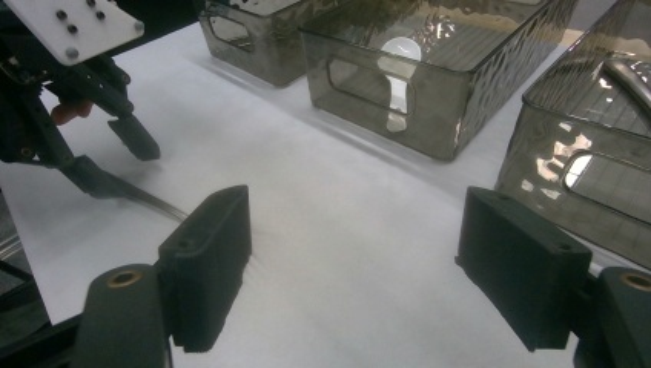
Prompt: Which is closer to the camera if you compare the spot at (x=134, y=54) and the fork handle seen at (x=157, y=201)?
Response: fork handle seen at (x=157, y=201)

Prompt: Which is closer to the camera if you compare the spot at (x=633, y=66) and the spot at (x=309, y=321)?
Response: spot at (x=309, y=321)

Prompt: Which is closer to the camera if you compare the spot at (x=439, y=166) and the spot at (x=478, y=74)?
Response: spot at (x=478, y=74)

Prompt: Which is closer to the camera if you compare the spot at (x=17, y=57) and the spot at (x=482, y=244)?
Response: spot at (x=482, y=244)

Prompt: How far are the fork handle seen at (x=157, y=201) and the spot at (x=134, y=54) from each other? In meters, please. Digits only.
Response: 0.313

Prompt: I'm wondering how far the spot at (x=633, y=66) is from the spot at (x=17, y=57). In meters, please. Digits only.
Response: 0.494

